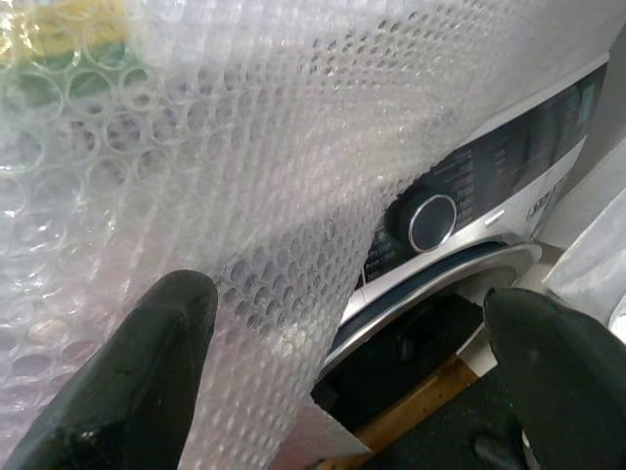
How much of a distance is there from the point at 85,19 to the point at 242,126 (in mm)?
50

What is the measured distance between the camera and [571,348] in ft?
0.231

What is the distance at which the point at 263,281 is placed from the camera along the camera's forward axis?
163 mm

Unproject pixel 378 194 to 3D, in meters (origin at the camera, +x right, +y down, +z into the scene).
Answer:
(0.036, -0.025, 0.232)

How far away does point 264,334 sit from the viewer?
17.2 centimetres

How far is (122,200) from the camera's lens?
0.103 meters

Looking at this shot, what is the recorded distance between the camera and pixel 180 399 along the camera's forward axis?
75 mm

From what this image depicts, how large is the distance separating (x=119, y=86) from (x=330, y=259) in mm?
137

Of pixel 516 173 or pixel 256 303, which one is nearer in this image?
pixel 256 303

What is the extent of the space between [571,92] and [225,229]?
1.342 ft

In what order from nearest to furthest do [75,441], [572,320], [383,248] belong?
[75,441] < [572,320] < [383,248]

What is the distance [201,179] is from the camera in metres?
0.123

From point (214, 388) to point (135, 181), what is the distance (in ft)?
0.303

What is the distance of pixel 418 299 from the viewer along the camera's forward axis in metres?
0.399

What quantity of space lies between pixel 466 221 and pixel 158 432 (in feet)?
1.267

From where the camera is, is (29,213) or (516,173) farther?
(516,173)

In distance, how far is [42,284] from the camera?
9.6cm

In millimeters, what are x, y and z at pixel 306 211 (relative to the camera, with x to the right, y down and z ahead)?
(-4, -11, 179)

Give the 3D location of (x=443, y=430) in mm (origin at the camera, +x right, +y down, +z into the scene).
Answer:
(287, 435, 900)

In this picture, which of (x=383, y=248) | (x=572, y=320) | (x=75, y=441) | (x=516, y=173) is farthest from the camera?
(x=516, y=173)

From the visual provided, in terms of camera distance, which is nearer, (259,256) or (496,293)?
(496,293)

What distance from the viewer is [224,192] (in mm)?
132

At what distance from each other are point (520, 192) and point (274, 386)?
39.1 centimetres
